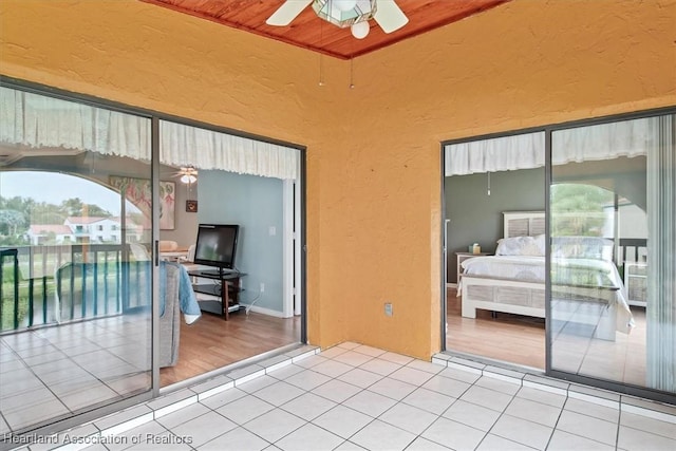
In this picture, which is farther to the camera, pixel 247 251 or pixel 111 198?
pixel 247 251

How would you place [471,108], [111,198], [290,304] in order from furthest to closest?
[290,304]
[471,108]
[111,198]

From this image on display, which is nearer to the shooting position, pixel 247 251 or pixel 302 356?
pixel 302 356

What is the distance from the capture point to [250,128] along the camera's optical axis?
303 cm

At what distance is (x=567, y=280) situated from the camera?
2.80m

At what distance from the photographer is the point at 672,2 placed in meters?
2.19

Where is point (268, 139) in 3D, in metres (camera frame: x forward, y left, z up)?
(3.29, 0.62, 0.76)

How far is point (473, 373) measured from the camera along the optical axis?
300cm

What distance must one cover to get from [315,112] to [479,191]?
4.40 meters

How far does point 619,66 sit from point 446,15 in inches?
48.7

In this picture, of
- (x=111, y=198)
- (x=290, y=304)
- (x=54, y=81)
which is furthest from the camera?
(x=290, y=304)

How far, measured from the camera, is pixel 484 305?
184 inches

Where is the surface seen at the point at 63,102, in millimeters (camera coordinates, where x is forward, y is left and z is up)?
(2160, 1608, 719)

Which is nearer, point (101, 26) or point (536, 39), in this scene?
point (101, 26)

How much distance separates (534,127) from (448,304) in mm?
3436

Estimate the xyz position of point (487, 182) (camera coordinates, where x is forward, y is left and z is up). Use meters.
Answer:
(6.77, -2.75, 0.80)

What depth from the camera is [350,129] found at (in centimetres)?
372

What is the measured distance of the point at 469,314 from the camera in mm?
4781

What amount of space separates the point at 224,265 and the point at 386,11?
3.79 m

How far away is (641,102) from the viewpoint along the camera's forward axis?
7.62 ft

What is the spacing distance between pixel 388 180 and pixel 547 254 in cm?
146

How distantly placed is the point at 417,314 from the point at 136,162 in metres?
2.56

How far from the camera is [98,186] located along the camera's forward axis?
236 cm
